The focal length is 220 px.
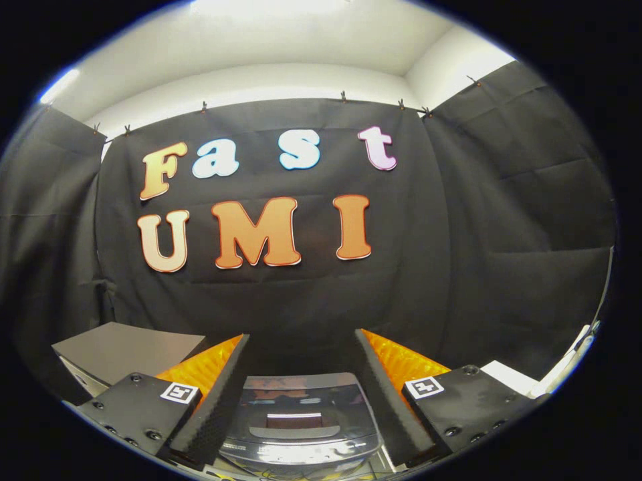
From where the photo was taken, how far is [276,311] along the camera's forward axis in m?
0.872

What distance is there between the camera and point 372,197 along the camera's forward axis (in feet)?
3.198

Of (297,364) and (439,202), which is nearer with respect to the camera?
(297,364)

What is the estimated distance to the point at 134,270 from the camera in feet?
2.505

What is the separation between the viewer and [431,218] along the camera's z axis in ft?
3.297

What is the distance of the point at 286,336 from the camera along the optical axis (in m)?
0.869

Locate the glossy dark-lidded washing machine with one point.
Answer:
(296, 428)

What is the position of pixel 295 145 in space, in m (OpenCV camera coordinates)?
(-0.112, -0.523, 0.939)

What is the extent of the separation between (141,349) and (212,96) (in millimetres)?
1559

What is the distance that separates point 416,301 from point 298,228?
714mm

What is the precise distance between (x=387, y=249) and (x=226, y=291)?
756mm

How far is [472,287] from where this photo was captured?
859 millimetres

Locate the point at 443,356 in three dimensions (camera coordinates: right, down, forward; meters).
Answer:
(0.754, 0.778, 0.932)

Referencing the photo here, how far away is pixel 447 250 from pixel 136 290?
5.426ft

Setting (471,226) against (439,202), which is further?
(439,202)

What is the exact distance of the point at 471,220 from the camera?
88.2 cm

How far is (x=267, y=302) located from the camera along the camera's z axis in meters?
0.868
